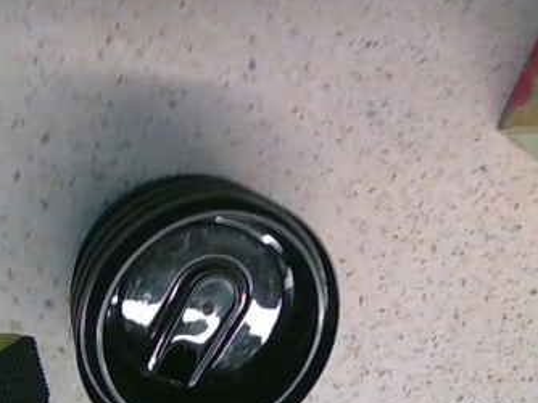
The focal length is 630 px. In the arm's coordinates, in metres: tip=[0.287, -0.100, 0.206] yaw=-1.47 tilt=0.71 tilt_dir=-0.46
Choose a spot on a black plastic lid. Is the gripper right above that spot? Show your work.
Black plastic lid: pixel (206, 308)
Spot straight below the gripper: (180, 274)
Offset right in the picture ~ 0.010 m
Offset up in the picture ~ -0.012 m
Picture right, in the arm's axes = (cos(yaw), sin(yaw)) = (cos(-1.47), sin(-1.47)) = (0.101, -0.995)
Picture up, in the arm's axes = (-sin(yaw), cos(yaw)) = (0.995, 0.101)
Move = offset right * picture right + offset up * picture up = 0.010 * (0.101, -0.995) + (-0.012) * (0.995, 0.101) = (-0.011, -0.011) m
Target = tip + move = (0.287, -0.100) + (-0.011, -0.011) = (0.276, -0.111) m
Distance to move = sqrt((-0.011)**2 + (-0.011)**2) = 0.016 m
Lined up (within 0.02 m)? 0.016 < 0.02, so yes
